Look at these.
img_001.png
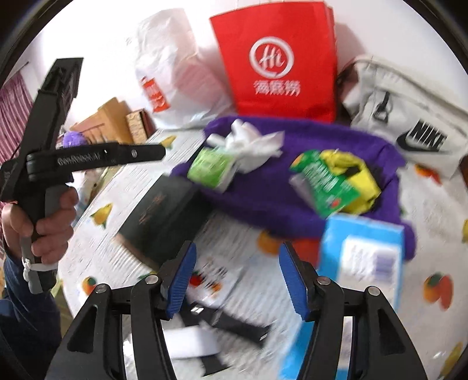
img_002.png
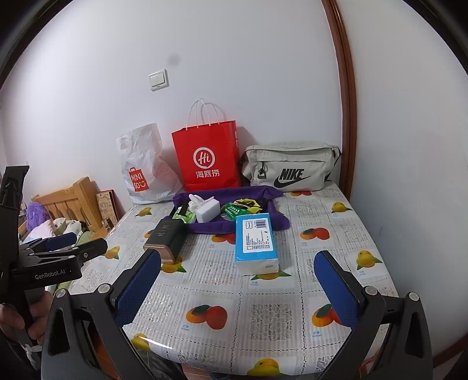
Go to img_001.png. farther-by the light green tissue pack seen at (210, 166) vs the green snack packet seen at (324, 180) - 0.043 m
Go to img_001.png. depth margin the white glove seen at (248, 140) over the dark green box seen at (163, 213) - 0.078 m
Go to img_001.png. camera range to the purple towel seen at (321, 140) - 0.300 m
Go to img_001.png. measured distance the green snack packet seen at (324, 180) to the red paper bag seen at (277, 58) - 0.239 m
